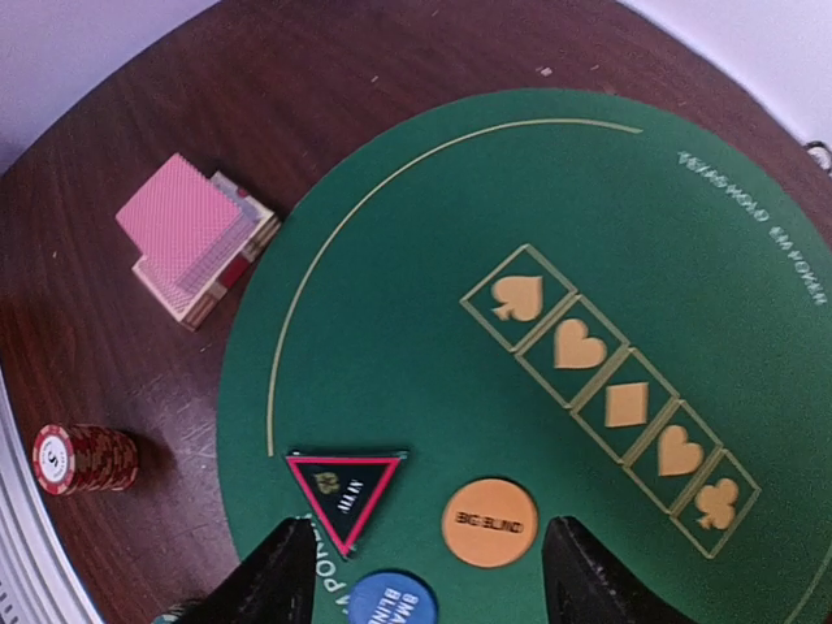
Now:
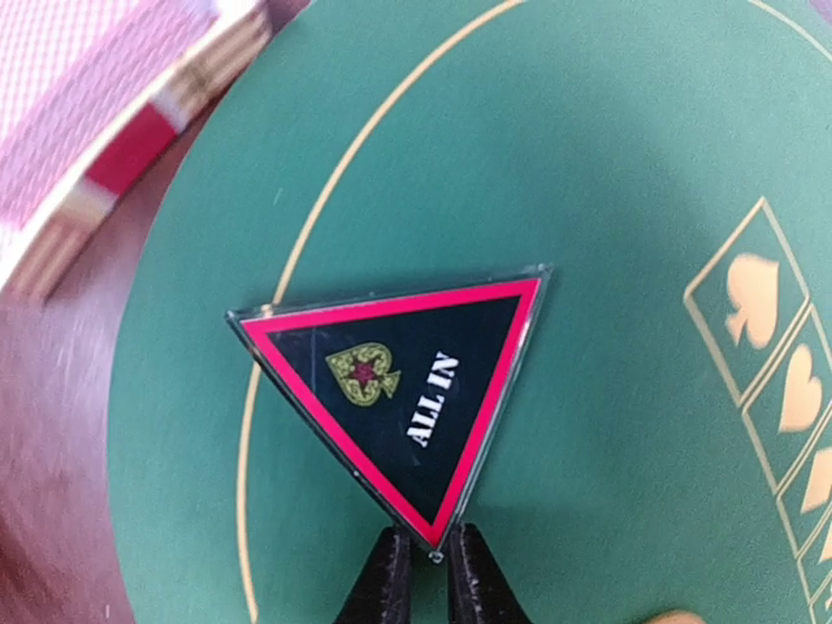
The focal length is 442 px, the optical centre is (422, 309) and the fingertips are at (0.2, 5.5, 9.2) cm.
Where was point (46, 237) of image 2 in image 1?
[202, 300]
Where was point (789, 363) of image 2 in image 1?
[558, 329]
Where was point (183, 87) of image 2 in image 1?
[250, 247]
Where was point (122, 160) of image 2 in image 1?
[230, 273]
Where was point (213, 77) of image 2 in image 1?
[260, 242]
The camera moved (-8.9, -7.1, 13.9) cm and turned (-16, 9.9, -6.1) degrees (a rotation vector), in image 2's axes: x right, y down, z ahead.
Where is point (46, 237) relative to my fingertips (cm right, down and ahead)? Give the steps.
Match in image 1: (202, 300)
Lens distortion: too large to triangulate
Depth by eye ~ 7.2 cm
Right of the camera ~ -8.4 cm
Down from the camera ~ -1.6 cm
From the fingertips = (right, down, depth) - fingertips = (-8.4, -1.6, 7.2) - (0.2, 5.5, 9.2) = (-8.6, -7.1, -2.0) cm
Between the fingers? no
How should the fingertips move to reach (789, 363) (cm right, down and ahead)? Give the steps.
Match in image 1: (558, 329)
Lens distortion: too large to triangulate
Depth by eye ~ 11.4 cm
Right of the camera ~ 12.6 cm
Down from the camera ~ 1.9 cm
From the fingertips = (right, down, depth) - fingertips = (12.6, 1.9, 11.4) - (0.2, 5.5, 9.2) = (12.4, -3.6, 2.2) cm
Between the fingers? no
